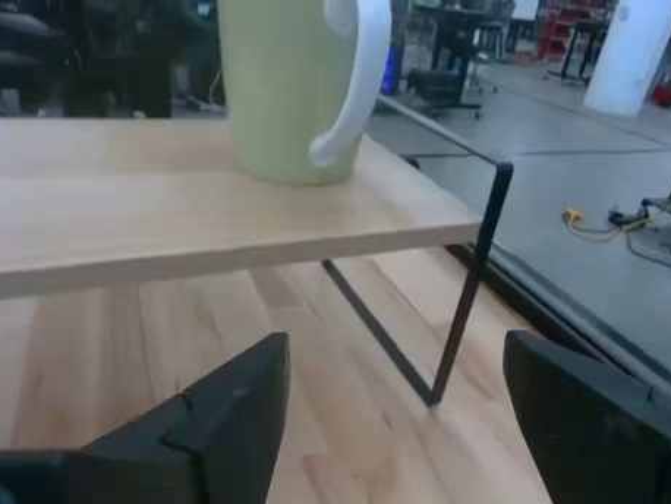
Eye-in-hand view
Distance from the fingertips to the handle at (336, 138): 15.7 cm.
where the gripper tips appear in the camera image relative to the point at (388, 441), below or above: Above.
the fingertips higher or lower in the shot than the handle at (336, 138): Lower.
